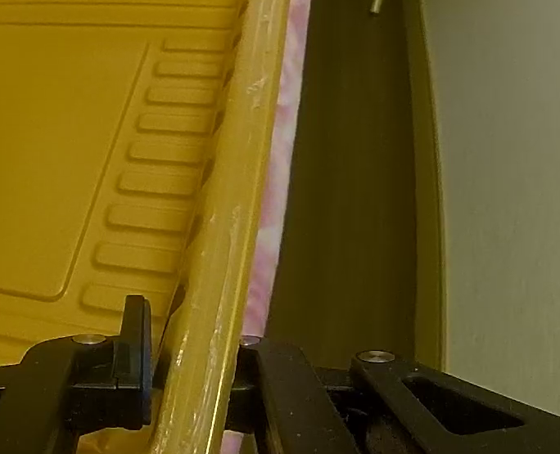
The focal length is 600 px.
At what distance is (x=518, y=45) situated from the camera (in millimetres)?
1479

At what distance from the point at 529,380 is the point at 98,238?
109.9 centimetres

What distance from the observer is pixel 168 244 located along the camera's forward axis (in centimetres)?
20.1

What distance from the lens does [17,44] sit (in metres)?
0.25

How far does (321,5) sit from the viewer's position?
1673mm

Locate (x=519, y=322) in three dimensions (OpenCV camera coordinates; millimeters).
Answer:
(497, 201, 1183)

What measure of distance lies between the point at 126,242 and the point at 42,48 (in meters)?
0.11

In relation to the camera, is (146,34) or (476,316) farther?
(476,316)

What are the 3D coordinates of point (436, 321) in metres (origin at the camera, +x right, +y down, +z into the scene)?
(0.364, 0.219, 1.366)

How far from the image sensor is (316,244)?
1298 millimetres

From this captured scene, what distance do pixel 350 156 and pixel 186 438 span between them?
1408 millimetres

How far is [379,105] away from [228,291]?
1596 millimetres

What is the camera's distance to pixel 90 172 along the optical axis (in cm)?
21.6

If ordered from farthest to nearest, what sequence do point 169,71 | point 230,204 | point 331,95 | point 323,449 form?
point 331,95 > point 169,71 > point 230,204 > point 323,449

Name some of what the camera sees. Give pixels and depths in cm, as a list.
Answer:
- floor [359, 123]: 155.6 cm

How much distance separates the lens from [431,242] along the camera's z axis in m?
1.48

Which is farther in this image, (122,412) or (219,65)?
(219,65)

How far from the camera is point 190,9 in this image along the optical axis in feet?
0.86
